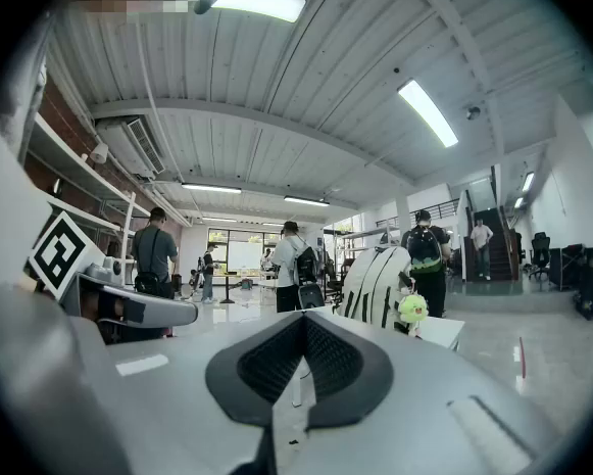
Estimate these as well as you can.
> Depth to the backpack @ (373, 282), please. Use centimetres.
58.2 centimetres.
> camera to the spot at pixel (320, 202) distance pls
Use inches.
137.3 inches.
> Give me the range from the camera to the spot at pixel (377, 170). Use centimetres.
247.8 centimetres.
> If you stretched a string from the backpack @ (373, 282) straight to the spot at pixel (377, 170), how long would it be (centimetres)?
264.6 centimetres.
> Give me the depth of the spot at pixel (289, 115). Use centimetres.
164.1 centimetres.
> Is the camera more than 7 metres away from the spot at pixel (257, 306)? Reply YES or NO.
NO.
